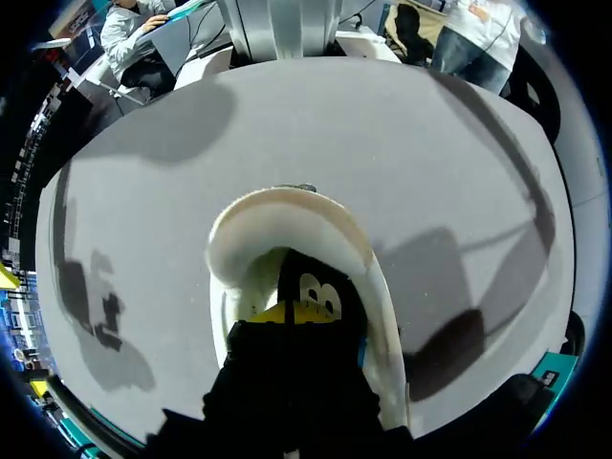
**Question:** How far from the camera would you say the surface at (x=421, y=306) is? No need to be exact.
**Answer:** 0.15 m

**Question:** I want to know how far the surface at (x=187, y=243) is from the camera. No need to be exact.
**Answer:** 0.17 m

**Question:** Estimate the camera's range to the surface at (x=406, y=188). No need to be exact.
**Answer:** 0.17 m

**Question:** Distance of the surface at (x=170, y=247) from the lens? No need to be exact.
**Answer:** 0.17 m

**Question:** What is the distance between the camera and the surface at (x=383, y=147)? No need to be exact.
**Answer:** 0.17 m

